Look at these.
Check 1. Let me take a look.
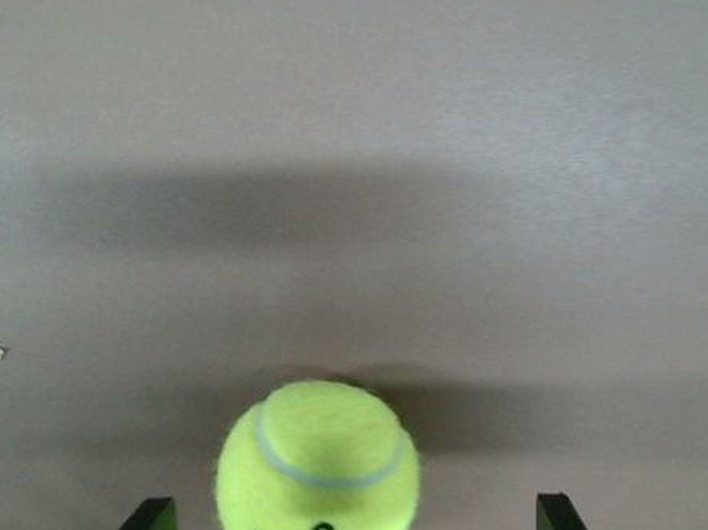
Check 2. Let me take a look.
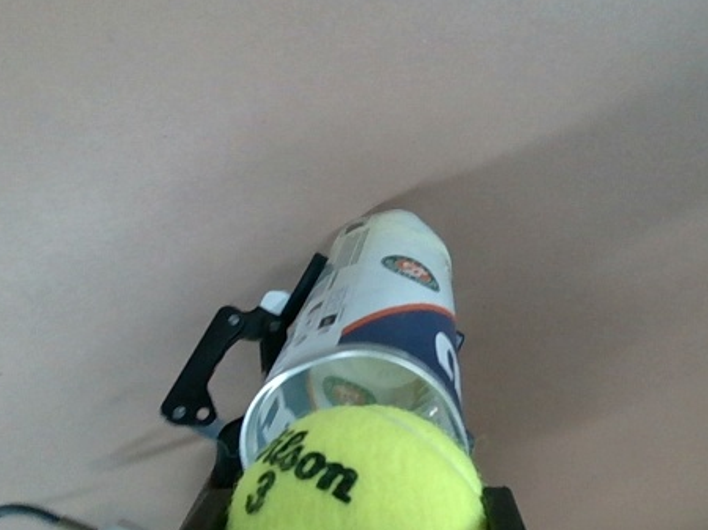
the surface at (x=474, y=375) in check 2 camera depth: 412 mm
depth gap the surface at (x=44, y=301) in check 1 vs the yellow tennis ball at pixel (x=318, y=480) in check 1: 60 mm
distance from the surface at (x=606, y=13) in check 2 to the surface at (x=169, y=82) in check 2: 253 mm
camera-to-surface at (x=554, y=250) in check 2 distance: 376 mm
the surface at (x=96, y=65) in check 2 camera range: 374 mm
